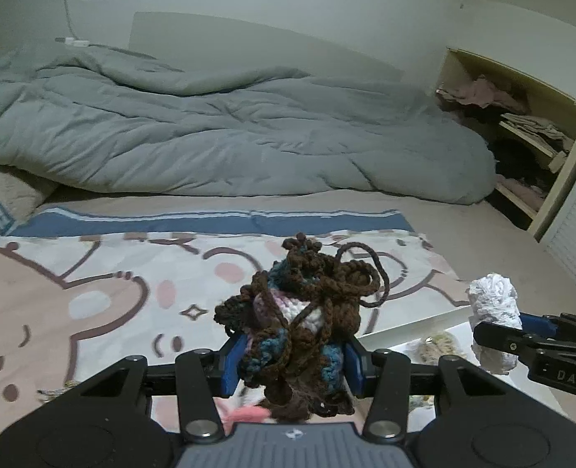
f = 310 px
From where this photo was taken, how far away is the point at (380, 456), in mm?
about 47mm
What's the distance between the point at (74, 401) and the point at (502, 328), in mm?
about 234mm
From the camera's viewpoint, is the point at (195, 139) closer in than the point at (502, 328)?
no
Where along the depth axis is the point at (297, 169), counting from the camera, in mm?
about 763mm
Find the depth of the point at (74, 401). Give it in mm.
about 57mm
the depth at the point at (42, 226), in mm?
about 404mm
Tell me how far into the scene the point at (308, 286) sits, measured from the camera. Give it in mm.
about 136mm
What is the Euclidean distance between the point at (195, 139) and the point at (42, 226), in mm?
about 383mm
